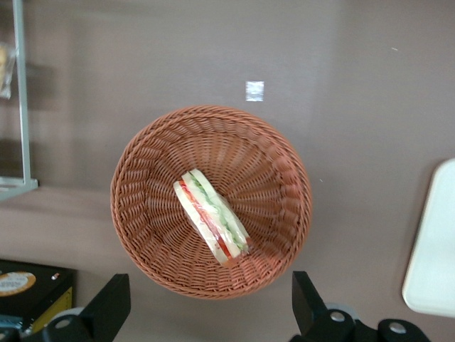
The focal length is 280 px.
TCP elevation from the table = 29.2 cm
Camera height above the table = 44.3 cm
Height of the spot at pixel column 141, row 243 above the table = 3.9 cm
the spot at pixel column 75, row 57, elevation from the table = 0.0 cm
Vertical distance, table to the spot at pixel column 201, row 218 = 8.8 cm
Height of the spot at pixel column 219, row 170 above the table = 1.7 cm
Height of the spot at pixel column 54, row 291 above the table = 6.5 cm
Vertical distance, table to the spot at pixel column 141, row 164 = 3.4 cm
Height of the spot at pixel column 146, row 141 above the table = 5.1 cm
